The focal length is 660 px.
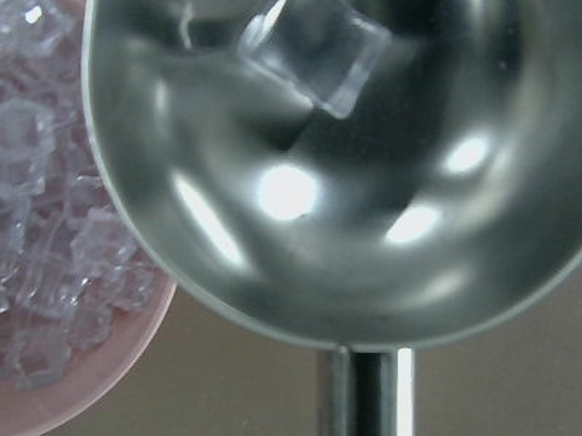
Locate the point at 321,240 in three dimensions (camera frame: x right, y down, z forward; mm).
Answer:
(6, 5, 140)

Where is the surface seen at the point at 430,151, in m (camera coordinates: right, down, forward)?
(0.030, -0.015, 0.145)

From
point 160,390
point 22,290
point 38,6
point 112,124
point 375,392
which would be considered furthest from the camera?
point 160,390

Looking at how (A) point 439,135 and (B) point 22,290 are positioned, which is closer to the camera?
(A) point 439,135

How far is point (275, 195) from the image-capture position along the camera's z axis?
14.2 cm

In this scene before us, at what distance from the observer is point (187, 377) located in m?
0.364

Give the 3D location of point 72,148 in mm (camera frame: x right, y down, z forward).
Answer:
(-97, -31, 299)

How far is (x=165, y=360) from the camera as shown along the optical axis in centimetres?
36.4

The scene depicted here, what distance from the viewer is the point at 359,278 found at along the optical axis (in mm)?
135

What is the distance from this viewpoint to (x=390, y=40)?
0.491ft

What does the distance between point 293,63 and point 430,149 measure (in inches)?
1.39

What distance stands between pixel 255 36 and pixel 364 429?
88 millimetres

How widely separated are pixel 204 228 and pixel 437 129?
0.055 meters

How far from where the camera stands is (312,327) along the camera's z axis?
4.71 inches

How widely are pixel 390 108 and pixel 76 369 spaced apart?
0.215 metres

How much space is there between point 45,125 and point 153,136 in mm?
175

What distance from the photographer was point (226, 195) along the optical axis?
14.1cm

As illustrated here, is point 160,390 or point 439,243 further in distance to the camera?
point 160,390

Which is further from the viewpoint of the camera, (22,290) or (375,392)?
(22,290)

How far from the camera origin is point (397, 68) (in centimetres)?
14.8

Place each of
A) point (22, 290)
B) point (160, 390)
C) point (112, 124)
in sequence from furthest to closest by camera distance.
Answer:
1. point (160, 390)
2. point (22, 290)
3. point (112, 124)

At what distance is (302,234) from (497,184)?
0.133 ft

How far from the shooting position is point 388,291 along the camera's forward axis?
133 millimetres
